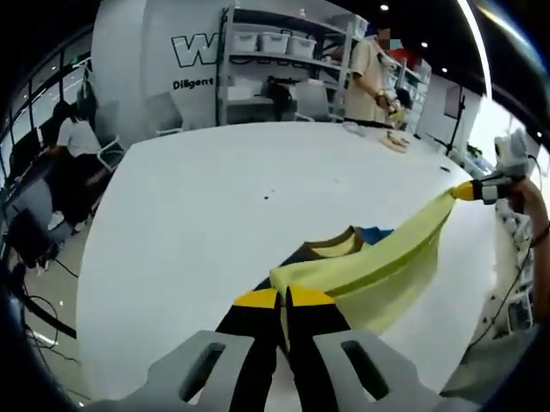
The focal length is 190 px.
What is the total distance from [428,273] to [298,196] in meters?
0.36

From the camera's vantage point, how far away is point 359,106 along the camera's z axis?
1108 millimetres

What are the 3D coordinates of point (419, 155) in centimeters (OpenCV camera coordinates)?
(94.6, -33.1, 91.5)

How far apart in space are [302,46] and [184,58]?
139.6 centimetres

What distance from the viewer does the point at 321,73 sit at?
230.5cm

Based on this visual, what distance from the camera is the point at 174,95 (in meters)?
1.75

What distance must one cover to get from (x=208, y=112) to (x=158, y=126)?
0.96 m

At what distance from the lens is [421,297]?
0.801ft

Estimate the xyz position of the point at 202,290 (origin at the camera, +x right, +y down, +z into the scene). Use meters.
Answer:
(-0.114, 0.131, 0.253)

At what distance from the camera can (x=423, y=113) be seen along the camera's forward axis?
3.03 meters

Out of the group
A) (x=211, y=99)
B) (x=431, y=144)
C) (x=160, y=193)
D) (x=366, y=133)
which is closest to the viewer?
(x=160, y=193)

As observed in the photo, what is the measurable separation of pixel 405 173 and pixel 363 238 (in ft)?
1.72

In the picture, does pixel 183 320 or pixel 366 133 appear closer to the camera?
pixel 183 320

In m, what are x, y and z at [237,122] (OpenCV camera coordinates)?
(-0.495, -1.084, 2.213)

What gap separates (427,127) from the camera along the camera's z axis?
3084mm

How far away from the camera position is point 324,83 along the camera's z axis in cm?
216.3

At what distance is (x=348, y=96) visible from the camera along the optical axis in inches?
45.38

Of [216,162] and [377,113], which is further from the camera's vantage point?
[377,113]

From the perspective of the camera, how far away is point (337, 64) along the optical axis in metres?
1.88

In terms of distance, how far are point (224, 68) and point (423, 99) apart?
4.49 meters

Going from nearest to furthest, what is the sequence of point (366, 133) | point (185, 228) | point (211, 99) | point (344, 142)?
point (185, 228) < point (344, 142) < point (366, 133) < point (211, 99)

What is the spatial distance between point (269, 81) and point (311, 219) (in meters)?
2.52
